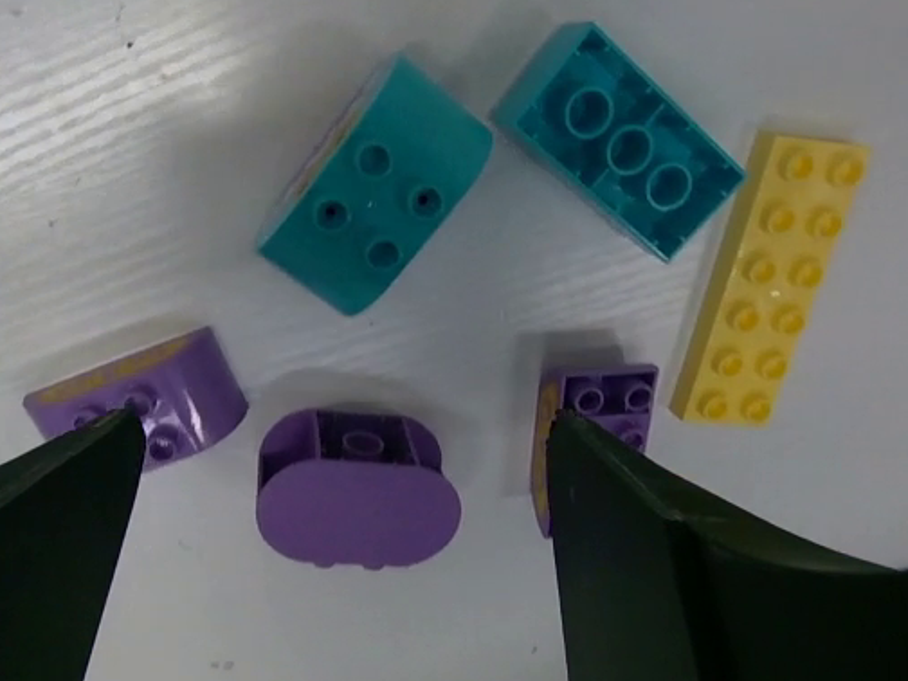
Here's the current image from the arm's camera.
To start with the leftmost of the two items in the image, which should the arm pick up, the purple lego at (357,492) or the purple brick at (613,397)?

The purple lego.

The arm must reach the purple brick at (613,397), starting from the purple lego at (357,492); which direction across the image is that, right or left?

Right.

